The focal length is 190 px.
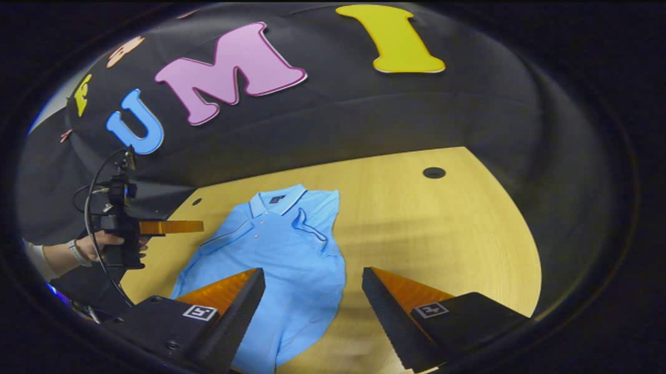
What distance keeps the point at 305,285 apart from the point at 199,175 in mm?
644

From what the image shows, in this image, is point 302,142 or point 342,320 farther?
point 302,142

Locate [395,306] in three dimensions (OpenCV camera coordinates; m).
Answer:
(0.039, 0.074, 0.080)

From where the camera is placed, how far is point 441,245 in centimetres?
26.6

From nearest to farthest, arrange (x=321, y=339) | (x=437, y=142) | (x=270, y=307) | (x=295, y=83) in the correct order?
(x=321, y=339), (x=270, y=307), (x=295, y=83), (x=437, y=142)

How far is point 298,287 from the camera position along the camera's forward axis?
0.259m

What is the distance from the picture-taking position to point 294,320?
0.680ft

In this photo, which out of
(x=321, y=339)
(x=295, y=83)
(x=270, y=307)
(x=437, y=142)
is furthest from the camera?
(x=437, y=142)

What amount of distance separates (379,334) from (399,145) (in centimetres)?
53.1

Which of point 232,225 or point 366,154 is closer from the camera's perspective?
point 232,225

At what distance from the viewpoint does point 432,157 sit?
0.492 m

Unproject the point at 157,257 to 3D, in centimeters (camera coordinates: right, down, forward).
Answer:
(-59.4, 26.0, 36.6)

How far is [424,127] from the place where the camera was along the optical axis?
1.523 feet

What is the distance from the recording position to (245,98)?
390 mm

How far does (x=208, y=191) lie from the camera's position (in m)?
0.650

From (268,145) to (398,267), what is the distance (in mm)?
499

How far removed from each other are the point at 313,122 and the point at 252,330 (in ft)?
1.790

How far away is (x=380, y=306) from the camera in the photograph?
9.4cm

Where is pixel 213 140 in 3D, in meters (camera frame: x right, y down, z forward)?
(-0.369, -0.181, 0.489)

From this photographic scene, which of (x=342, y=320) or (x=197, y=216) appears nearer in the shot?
(x=342, y=320)

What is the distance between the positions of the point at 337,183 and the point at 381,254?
25.3 centimetres

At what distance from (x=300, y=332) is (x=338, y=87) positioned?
556 millimetres

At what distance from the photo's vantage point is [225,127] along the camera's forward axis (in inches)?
18.10
